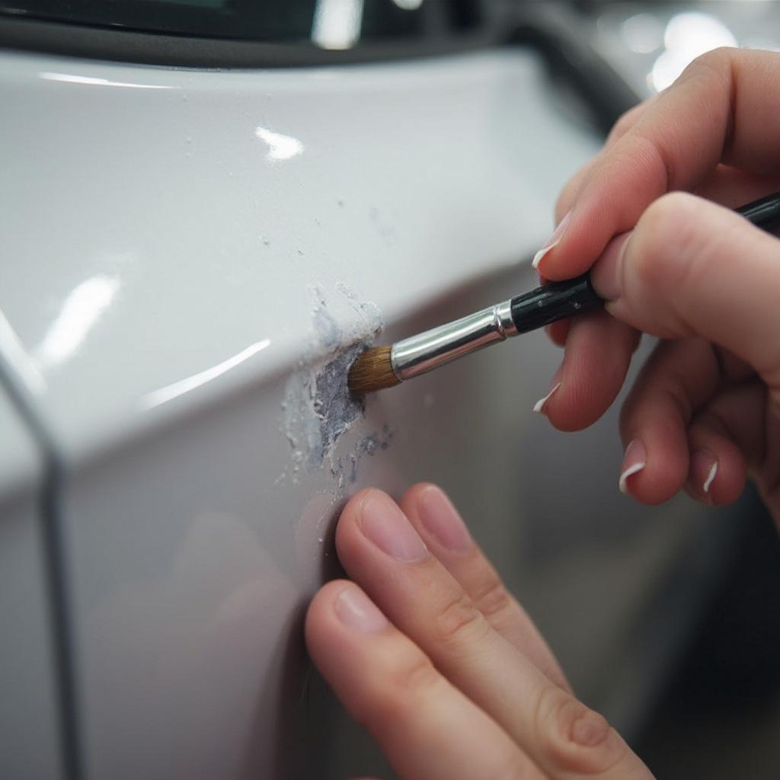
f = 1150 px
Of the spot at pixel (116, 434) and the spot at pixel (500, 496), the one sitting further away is the spot at pixel (500, 496).
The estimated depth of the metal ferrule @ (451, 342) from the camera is 21.8 centimetres.
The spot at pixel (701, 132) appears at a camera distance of 23.9 centimetres.
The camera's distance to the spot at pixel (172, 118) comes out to 20.7 centimetres.
